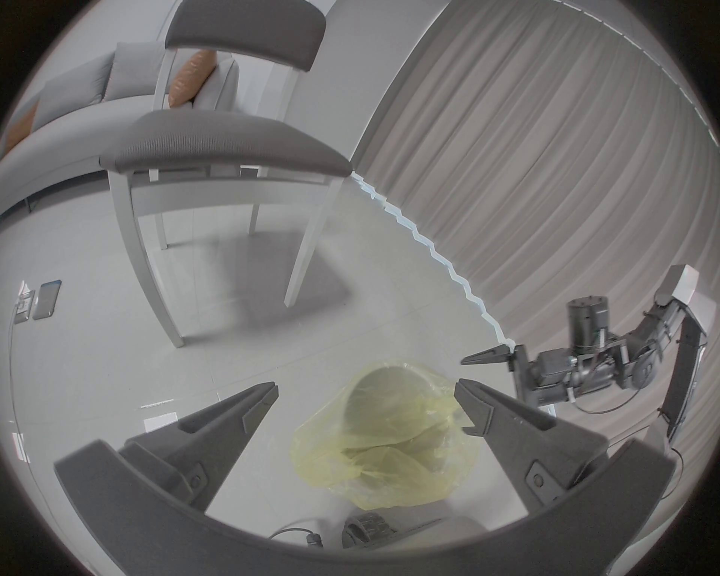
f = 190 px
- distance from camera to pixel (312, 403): 440 mm
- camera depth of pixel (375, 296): 818 mm
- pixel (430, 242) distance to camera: 1543 mm
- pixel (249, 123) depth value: 267 mm
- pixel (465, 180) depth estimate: 1204 mm
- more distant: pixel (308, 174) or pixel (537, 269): Pixel (537, 269)
